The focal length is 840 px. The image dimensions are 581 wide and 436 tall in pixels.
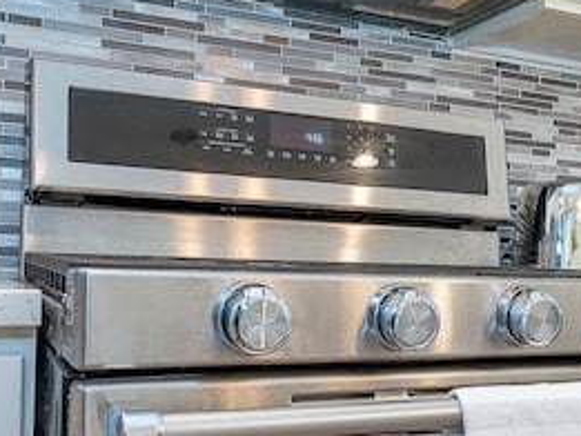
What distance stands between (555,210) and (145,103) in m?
0.69

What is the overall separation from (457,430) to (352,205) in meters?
0.62

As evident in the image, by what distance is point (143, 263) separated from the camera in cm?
75

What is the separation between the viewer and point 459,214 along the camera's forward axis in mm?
1414

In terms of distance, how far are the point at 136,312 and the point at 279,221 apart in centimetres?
62

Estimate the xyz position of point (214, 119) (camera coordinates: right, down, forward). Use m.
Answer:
(-0.11, -0.15, 1.31)

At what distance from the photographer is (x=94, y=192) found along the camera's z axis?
3.98ft

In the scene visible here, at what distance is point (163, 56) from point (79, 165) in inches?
11.7

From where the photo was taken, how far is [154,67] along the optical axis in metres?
1.42

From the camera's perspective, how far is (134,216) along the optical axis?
4.04 ft

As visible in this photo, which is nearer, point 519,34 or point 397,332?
point 397,332

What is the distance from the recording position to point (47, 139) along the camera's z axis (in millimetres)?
1215

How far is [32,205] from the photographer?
1210mm

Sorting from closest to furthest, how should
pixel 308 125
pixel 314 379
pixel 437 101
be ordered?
1. pixel 314 379
2. pixel 308 125
3. pixel 437 101

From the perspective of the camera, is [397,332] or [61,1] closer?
[397,332]

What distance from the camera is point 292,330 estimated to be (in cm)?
74

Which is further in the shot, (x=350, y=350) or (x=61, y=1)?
(x=61, y=1)

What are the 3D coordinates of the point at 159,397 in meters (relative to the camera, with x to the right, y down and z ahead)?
(-0.11, 0.15, 0.71)

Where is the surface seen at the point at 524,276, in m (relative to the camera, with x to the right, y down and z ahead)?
(0.25, 0.06, 0.87)

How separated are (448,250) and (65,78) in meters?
0.65

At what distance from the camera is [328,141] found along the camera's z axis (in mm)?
1357

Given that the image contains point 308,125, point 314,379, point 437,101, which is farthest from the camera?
point 437,101

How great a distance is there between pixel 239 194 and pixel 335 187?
0.52ft
